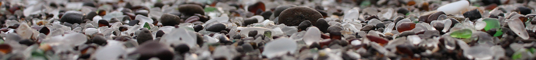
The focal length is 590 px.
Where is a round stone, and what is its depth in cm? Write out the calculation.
Position in the image: (298, 16)
Endpoints: (278, 18), (321, 14)
Span in the image = √((321 - 278)² + (18 - 14)²) = 43 px
Real span ≈ 3.6 cm
Depth = focal length × real span / span in the image = 590 × 3.6 / 43 = 49.4 cm
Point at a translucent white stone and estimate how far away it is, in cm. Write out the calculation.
Position in the image: (67, 39)
Endpoints: (43, 40), (87, 38)
Span in the image = √((87 - 43)² + (40 - 38)²) = 44 px
Real span ≈ 2.6 cm
Depth = focal length × real span / span in the image = 590 × 2.6 / 44 = 34.9 cm
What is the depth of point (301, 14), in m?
0.495
